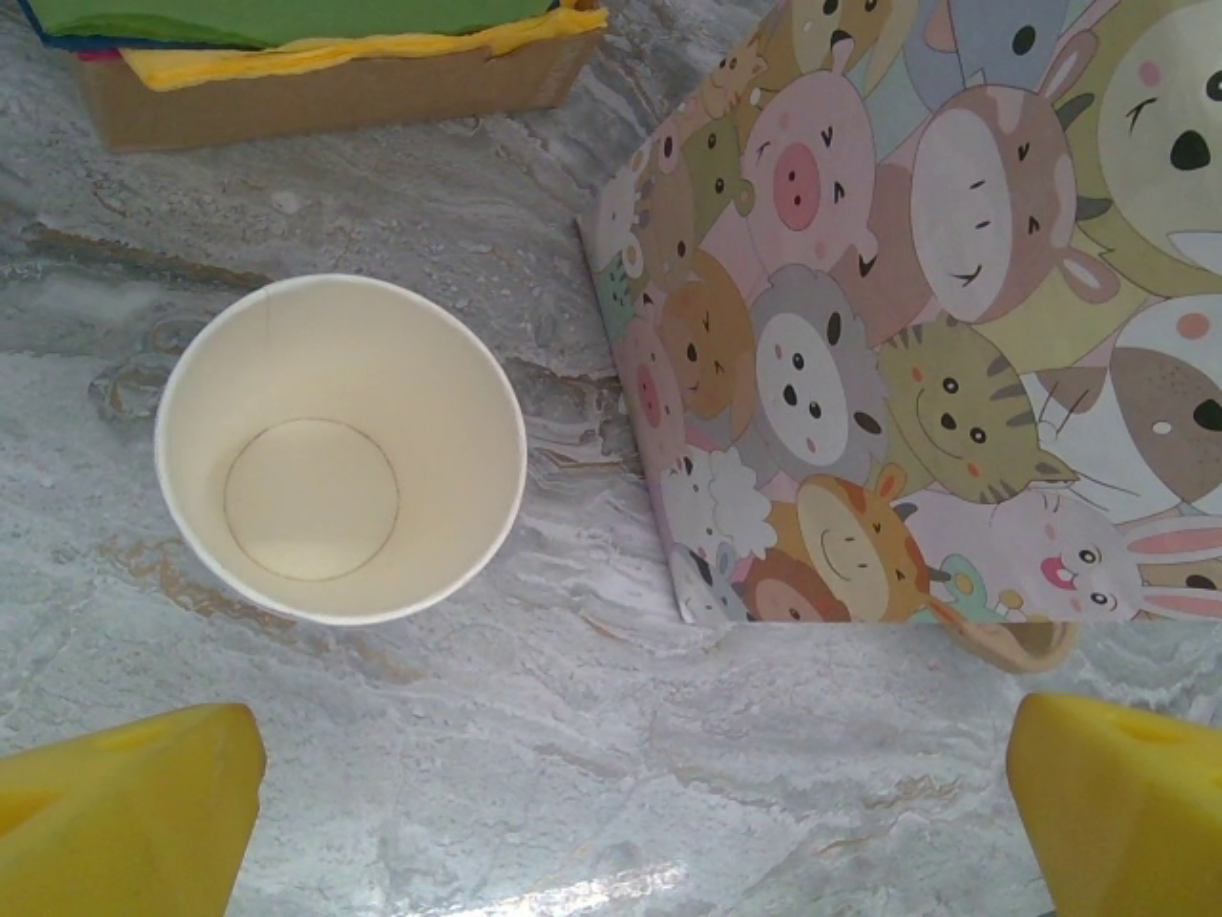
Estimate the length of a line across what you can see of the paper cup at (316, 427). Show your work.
True size ≈ 8.6 cm
Edge pixels: (212, 322), (468, 579)
Size in pixels = √((468 - 212)² + (579 - 322)²) = 363 px
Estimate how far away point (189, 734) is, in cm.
8.0
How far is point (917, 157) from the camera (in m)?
0.195
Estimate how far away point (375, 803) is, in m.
0.289
